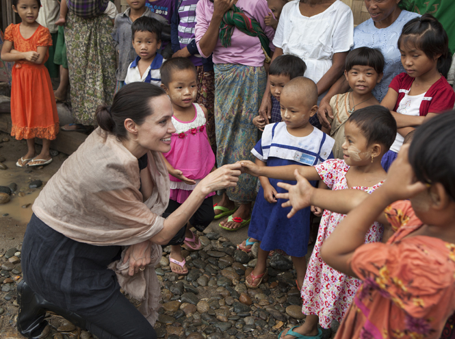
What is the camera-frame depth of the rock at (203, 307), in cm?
293.6
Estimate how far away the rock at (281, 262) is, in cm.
339.6
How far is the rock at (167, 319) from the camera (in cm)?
281.4
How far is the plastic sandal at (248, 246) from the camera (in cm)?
360.4
